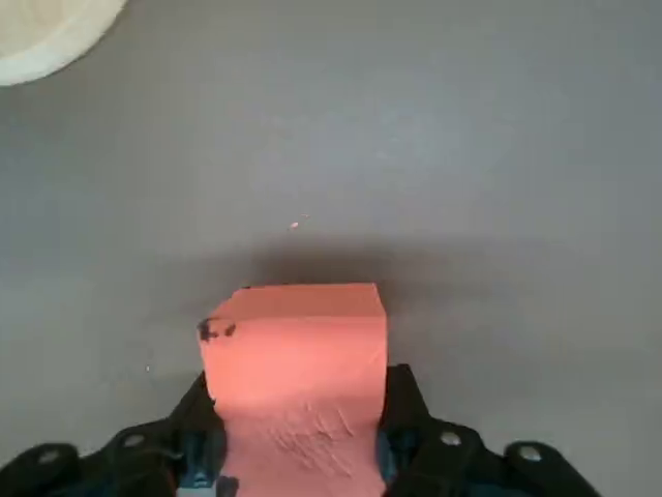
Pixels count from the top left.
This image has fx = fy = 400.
Prompt: Is the red cube located at (295,358) less than 0.3 metres away from where the picture was taken?
(1) No (2) Yes
Response: 2

Prompt: what's the real distance the red cube located at (295,358) to the spot at pixel (334,440)
(1) 0.014 metres (2) 0.027 metres (3) 0.008 metres
Response: 2

Prompt: Compute the depth of the spot at pixel (552,350) in camera coordinates.
(1) 0.272 metres (2) 0.398 metres (3) 0.186 metres
Response: 3

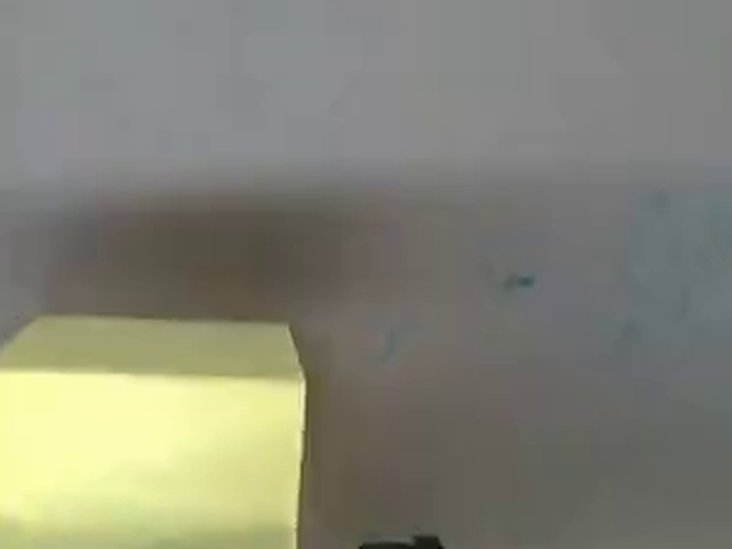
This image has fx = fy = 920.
Prompt: Is the spot at pixel (219,13) less than 0.5 metres away from where the picture was taken?
(1) No (2) Yes
Response: 2

Prompt: what's the real distance the spot at pixel (328,162) to the spot at pixel (655,410)
(1) 0.271 metres (2) 0.168 metres (3) 0.436 metres (4) 0.105 metres
Response: 4

Prompt: Compute the depth of the spot at pixel (328,162) in camera coordinates.
(1) 0.622 metres (2) 0.226 metres (3) 0.375 metres (4) 1.033 metres
Response: 2

